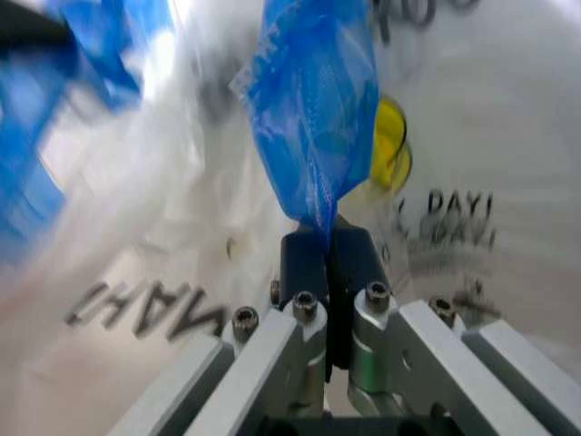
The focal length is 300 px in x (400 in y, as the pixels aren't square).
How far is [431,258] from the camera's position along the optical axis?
0.26 meters

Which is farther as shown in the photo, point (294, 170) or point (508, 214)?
point (508, 214)

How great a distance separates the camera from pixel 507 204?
194 mm

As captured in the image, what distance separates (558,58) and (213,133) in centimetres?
25.1

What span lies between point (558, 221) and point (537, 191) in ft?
0.06

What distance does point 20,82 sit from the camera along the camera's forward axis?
0.13m

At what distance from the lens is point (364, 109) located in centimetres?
11.7

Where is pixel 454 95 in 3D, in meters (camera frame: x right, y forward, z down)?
(0.108, 0.186, -0.060)

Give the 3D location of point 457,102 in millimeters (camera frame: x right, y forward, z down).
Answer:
(110, 187, -57)

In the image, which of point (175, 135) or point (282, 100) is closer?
point (282, 100)

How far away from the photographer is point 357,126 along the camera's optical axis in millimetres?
117

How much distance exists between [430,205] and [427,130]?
0.161 feet

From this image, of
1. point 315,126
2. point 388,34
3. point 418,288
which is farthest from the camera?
point 418,288

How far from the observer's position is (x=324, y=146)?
0.11 metres

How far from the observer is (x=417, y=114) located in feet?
0.69

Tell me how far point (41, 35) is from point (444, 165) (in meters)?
0.24

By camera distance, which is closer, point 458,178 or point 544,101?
point 544,101

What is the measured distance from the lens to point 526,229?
0.627 feet

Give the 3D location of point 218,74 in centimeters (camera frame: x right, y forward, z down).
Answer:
(-6.2, 26.6, -9.9)

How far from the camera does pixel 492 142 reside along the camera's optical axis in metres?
0.18

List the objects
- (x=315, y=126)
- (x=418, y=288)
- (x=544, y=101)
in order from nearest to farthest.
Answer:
1. (x=315, y=126)
2. (x=544, y=101)
3. (x=418, y=288)

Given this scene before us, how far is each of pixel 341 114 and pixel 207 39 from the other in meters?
0.19

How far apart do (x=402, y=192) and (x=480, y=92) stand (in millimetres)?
81
